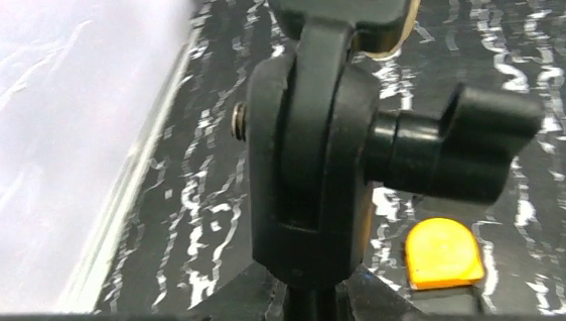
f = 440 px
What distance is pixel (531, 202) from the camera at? Around 37.5 centimeters.
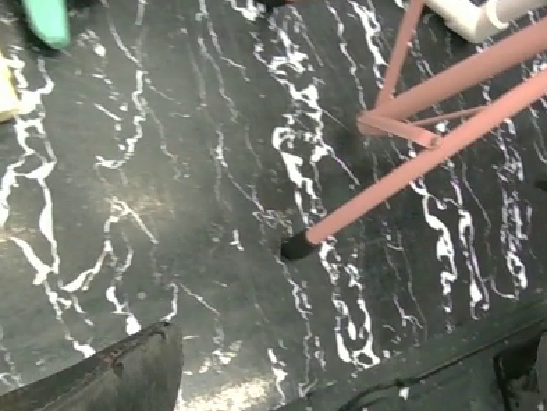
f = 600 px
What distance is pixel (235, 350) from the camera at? Around 45.1 centimeters.
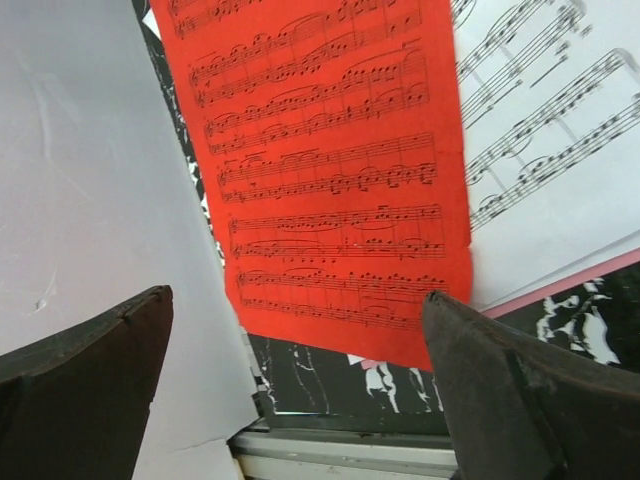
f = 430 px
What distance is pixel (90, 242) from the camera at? Around 35.8 centimeters.
